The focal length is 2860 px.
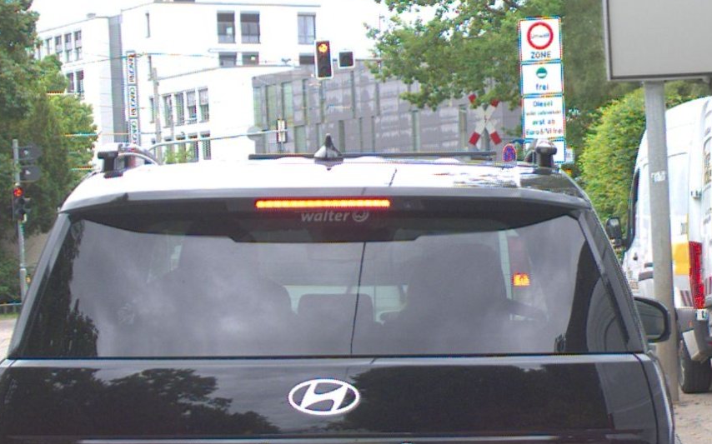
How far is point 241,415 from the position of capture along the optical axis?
6.73 m

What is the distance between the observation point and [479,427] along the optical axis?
668 cm

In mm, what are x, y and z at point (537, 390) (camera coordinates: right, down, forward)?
(422, 389, 6638)

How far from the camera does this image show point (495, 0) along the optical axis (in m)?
63.5

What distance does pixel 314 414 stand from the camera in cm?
649

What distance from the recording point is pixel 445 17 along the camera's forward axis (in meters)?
66.3

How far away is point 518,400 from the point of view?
6.64 meters

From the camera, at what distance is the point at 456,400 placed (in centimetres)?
665

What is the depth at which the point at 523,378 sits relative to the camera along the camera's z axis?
6657mm

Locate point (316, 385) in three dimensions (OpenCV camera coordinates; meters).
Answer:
(-0.09, 0.38, 6.65)

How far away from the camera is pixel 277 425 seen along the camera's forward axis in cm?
672
